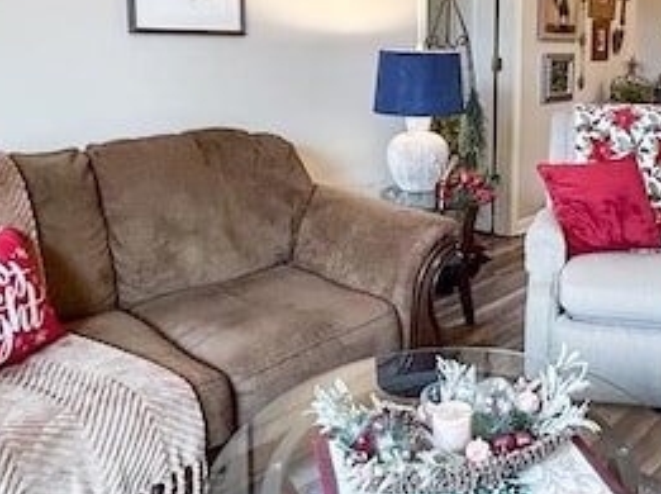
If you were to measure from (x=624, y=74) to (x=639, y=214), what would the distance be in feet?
8.79

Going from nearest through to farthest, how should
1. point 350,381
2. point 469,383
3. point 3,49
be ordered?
point 469,383 < point 350,381 < point 3,49

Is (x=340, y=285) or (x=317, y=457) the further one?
(x=340, y=285)

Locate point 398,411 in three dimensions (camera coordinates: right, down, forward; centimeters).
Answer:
(16, 33, 147)

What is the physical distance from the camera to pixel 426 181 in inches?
113

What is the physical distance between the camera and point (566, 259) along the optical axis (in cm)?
227

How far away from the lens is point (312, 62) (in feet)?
9.24

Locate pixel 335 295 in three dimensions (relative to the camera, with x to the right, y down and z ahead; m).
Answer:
(0.04, 0.14, 2.22)

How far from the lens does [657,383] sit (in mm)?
2124

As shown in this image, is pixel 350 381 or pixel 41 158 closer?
pixel 350 381

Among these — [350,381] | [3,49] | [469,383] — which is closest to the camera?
[469,383]

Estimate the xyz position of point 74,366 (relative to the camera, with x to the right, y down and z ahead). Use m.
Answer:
(-0.55, 0.25, 1.83)

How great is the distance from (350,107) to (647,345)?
63.2 inches

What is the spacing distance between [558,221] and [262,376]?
1.16m

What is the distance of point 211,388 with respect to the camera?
5.94ft

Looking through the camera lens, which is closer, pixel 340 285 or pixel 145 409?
pixel 145 409

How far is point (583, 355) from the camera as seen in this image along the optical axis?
2.20 metres

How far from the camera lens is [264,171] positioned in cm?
253

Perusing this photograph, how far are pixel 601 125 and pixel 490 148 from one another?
137 cm

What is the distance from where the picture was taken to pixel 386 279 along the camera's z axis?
7.28 feet

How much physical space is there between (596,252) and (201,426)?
4.67 feet

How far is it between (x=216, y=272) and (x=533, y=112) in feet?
7.81

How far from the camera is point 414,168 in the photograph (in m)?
2.86
